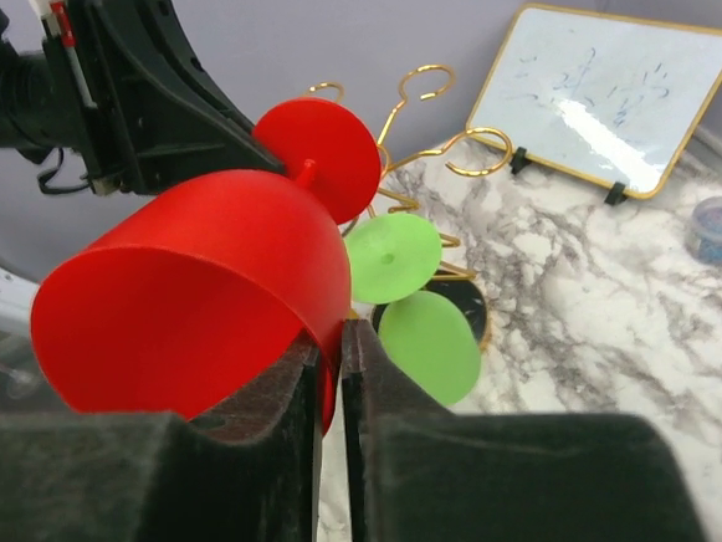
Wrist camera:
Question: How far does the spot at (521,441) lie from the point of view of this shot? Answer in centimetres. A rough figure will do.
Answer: 3 cm.

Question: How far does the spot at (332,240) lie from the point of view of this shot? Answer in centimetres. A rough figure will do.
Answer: 16 cm.

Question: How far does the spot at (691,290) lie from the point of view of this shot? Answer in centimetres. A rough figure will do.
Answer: 55 cm.

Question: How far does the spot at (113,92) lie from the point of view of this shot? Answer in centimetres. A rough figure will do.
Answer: 25 cm.

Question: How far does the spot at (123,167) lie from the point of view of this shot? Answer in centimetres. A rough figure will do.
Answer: 27 cm.

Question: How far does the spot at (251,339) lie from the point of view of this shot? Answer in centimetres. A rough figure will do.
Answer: 17 cm.

